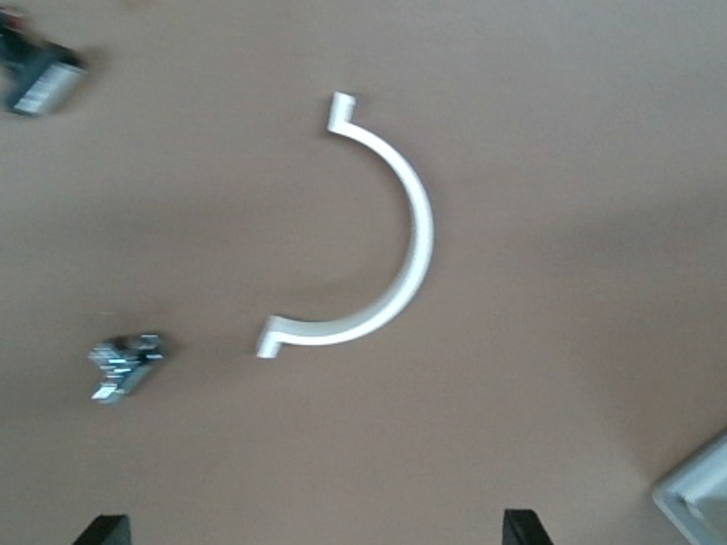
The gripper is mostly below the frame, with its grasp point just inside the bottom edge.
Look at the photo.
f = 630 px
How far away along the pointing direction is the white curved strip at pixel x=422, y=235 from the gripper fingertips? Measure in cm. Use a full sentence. The white curved strip at pixel x=422, y=235 lies ahead of the gripper tips, along the gripper axis, by 29.0 cm.
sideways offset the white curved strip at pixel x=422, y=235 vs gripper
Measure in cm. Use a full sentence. To line the gripper up with the white curved strip at pixel x=422, y=235, it needs to move 5.4 cm right.
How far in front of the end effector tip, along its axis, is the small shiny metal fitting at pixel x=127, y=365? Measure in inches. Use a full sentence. The approach-axis offset between the TCP and the small shiny metal fitting at pixel x=127, y=365 is 11.5 in.
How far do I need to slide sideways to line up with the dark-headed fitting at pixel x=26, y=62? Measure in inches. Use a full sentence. I need to move sideways to line up with the dark-headed fitting at pixel x=26, y=62, and the move is 7.7 in left.
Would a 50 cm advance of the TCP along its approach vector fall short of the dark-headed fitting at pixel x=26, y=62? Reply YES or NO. NO
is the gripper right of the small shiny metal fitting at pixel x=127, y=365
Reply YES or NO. YES
